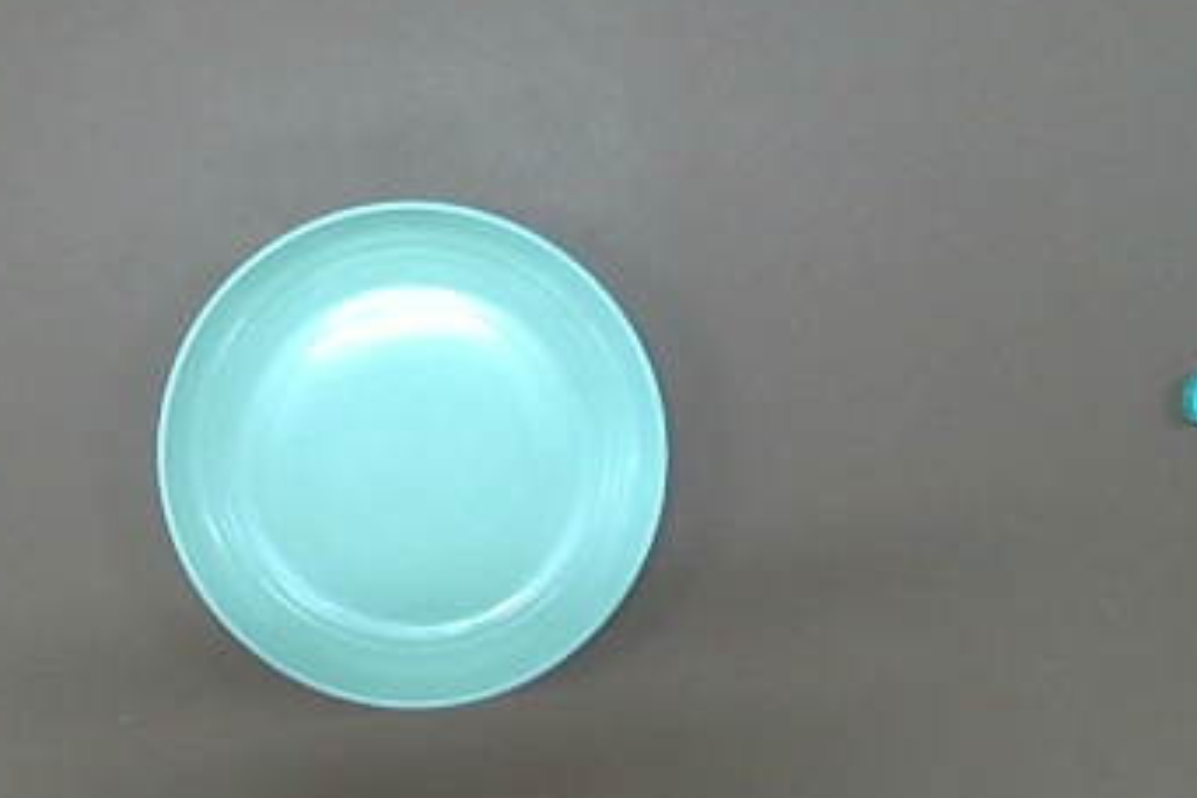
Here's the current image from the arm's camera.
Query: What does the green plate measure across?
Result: 198 mm
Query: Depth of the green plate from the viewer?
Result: 543 mm
